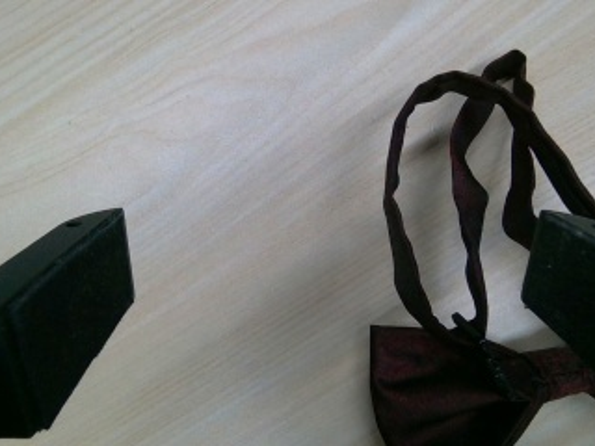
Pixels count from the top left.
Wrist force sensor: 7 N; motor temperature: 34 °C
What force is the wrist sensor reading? 7 N.
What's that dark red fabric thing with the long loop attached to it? A bow tie.
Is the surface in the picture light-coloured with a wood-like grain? Yes, it is.
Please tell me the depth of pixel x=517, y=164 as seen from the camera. About 15.2 cm from the camera.
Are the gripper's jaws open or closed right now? The gripper is open.
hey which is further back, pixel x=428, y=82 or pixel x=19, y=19 Farther: pixel x=19, y=19
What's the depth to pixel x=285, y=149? Close to 16.1 cm.
